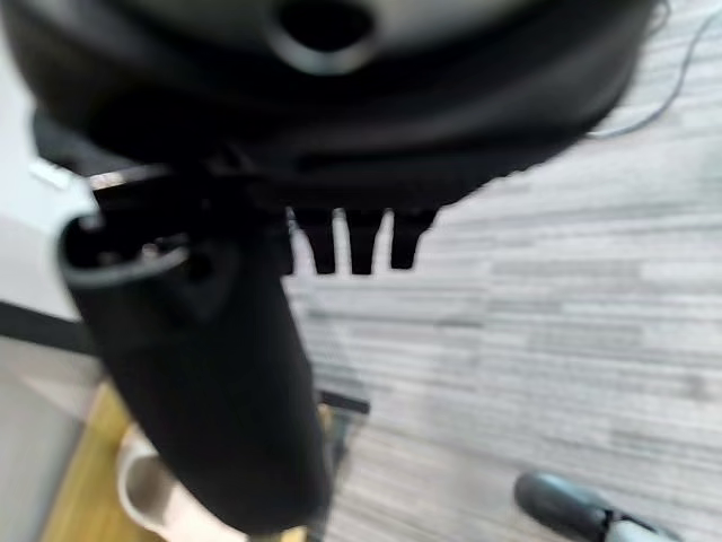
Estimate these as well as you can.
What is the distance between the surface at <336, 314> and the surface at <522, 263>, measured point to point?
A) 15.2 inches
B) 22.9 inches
A
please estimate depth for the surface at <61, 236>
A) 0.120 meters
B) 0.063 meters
B
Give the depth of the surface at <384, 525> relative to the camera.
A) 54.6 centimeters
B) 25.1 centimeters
A
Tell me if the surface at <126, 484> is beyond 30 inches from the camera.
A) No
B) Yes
A
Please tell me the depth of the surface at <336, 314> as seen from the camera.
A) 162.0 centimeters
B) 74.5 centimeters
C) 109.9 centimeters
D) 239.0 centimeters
B
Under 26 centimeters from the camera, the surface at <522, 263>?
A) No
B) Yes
A
